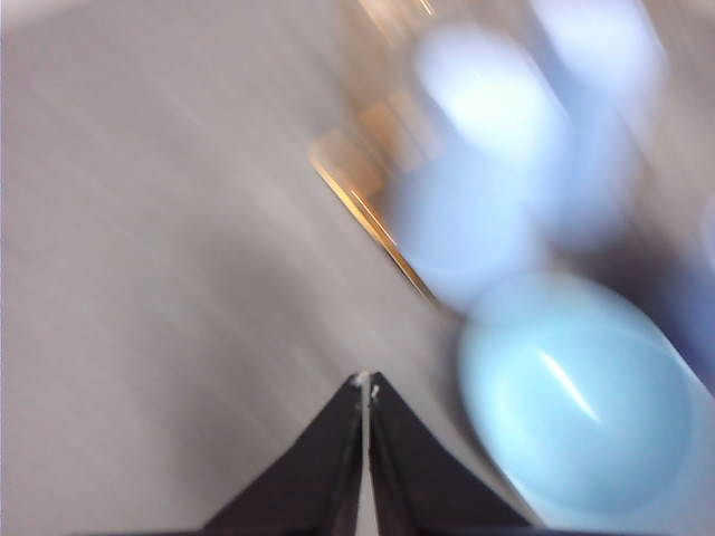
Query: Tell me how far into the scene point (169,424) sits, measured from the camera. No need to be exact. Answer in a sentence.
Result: The picture puts point (169,424) at a depth of 31 cm.
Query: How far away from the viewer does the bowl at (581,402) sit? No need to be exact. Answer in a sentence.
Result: The estimated depth of the bowl at (581,402) from the camera is 31 cm.
